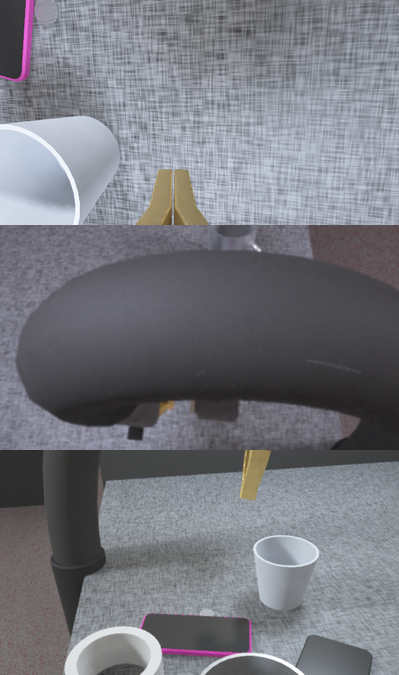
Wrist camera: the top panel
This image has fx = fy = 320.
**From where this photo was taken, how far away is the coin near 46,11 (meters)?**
0.241 meters

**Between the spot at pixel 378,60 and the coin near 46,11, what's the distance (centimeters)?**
23.1 centimeters

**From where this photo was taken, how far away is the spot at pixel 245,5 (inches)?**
8.4 inches

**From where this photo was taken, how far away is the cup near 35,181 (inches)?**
9.5 inches

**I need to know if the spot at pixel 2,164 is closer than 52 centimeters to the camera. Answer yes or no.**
yes

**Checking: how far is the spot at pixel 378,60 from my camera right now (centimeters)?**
20.5 centimeters

